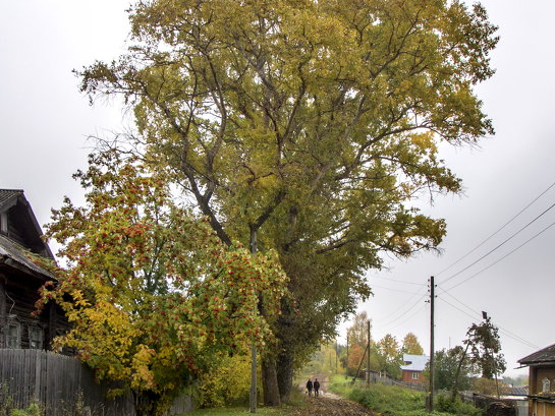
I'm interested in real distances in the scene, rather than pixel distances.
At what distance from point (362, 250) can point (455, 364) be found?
99.0 feet

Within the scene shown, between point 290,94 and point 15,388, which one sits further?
point 290,94

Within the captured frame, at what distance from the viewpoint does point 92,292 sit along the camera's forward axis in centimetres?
1683

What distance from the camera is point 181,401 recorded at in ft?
90.6

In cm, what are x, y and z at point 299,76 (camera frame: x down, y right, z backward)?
(-425, 75, -2303)

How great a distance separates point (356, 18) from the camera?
23.2 m

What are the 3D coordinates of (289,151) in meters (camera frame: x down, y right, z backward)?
(-2.12, 0.48, -26.47)

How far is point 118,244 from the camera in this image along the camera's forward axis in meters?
16.0

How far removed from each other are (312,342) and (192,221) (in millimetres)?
18426

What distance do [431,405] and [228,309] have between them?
2696 centimetres

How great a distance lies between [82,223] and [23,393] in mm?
4018

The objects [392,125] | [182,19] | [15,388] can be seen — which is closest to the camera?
[15,388]

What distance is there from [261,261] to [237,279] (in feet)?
2.60

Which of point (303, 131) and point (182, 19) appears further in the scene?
point (303, 131)

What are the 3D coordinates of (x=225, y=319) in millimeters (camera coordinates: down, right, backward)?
(2527, -1154, -16212)

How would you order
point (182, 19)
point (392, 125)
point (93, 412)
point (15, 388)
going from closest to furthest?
point (15, 388)
point (93, 412)
point (182, 19)
point (392, 125)

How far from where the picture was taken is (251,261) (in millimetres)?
16361

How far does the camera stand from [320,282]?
97.6ft

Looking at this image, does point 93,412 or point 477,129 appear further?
point 477,129

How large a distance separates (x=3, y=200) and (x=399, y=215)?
15.2 metres

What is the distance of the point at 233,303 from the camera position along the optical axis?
16.5 m

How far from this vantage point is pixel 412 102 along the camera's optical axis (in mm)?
25425

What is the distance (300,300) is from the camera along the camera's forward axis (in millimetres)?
30065
